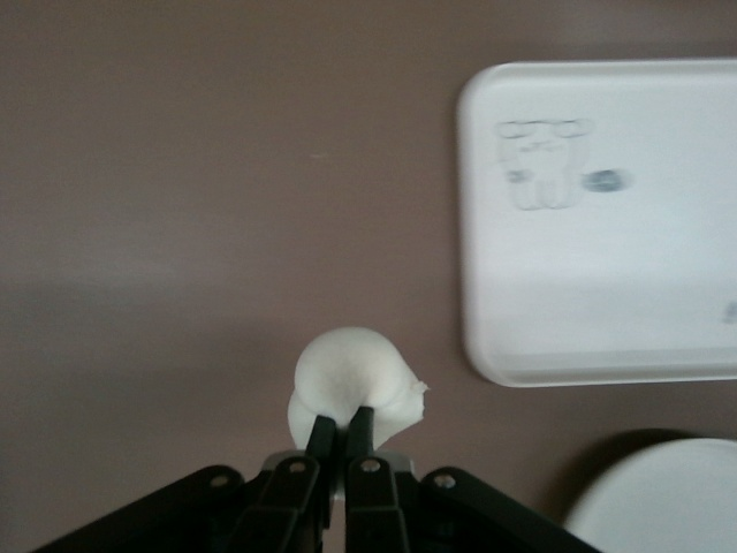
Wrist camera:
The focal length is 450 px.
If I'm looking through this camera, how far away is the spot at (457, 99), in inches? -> 12.3in
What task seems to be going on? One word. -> Grasping
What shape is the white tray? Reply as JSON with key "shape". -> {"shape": "rounded rectangle"}
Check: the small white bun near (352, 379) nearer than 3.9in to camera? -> no
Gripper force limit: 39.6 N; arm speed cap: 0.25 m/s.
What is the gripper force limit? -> The gripper force limit is 39.6 N.
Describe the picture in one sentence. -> A black gripper is at a soft-looking, rounded white item on a brown surface, with a white tray bearing a faint drawing and part of a round white object to the right.
